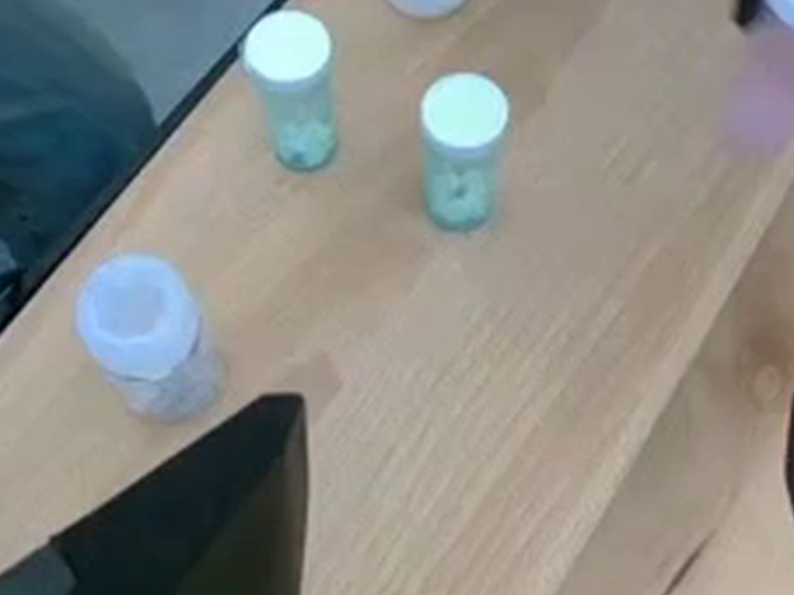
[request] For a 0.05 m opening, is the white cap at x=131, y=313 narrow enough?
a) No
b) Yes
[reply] b) Yes
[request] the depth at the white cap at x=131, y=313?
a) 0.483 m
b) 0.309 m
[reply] b) 0.309 m
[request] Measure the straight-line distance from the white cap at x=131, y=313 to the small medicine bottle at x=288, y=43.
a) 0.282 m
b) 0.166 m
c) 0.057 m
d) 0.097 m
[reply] d) 0.097 m
